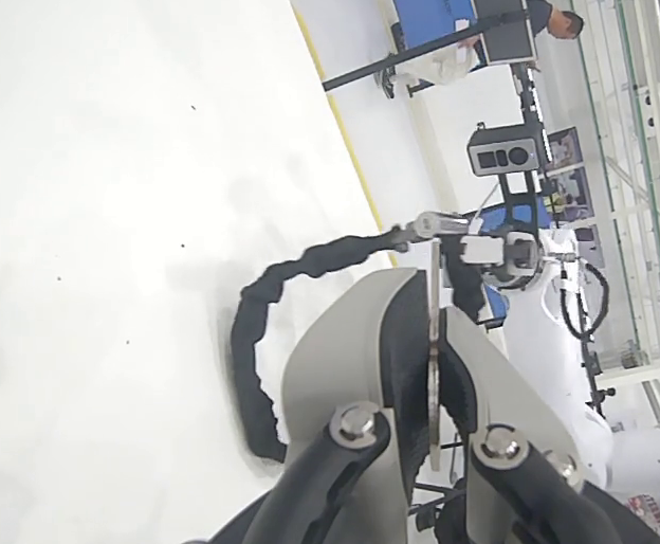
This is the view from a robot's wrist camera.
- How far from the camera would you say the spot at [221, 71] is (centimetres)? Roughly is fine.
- 52 cm.
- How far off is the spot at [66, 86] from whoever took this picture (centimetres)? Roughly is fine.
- 34 cm.
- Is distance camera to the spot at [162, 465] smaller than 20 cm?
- No.
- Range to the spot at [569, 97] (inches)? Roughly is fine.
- 208 in.
